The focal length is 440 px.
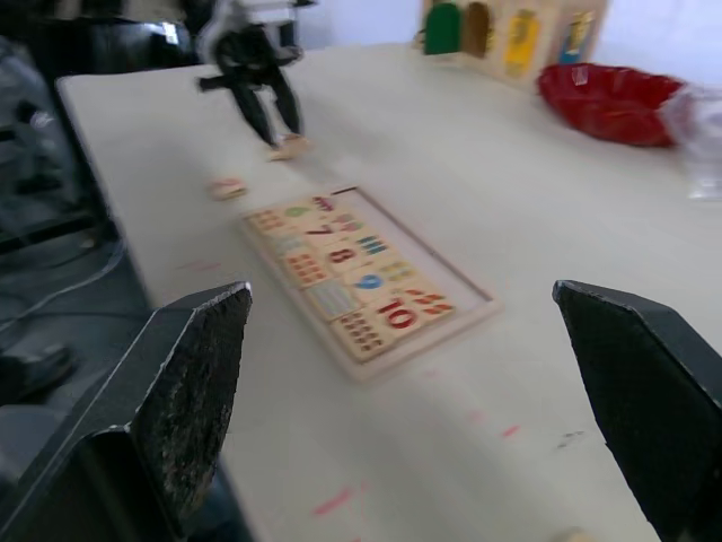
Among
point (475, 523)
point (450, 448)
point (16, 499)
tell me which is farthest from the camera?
point (450, 448)

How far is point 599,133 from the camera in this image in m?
0.522

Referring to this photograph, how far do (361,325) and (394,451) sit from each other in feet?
0.280

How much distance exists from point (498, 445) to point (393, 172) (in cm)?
29.5

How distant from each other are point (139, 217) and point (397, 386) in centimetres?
27.2

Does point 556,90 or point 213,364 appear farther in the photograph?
point 556,90

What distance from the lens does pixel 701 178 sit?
0.454 metres

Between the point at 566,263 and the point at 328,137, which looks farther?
the point at 328,137

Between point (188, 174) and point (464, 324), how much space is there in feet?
1.016

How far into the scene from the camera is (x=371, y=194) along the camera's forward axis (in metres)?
0.418

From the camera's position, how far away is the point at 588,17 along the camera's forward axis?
24.29 inches

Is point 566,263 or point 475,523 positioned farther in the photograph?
point 566,263

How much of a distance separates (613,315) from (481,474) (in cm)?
17.0

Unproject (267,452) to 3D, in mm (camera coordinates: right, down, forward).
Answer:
(-48, 93, 225)

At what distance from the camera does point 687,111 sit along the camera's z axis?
0.495 m

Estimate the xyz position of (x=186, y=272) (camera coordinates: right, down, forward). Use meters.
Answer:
(-0.131, 0.002, 0.328)

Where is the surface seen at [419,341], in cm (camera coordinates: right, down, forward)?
(3.6, 4.6, 28.3)

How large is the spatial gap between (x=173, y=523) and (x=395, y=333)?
0.227 m

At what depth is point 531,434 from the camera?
9.35 inches

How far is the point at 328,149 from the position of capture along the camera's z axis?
488 mm

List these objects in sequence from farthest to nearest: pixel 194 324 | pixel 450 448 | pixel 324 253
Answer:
pixel 324 253 > pixel 450 448 > pixel 194 324

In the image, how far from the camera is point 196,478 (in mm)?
70

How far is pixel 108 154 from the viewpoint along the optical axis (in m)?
0.467
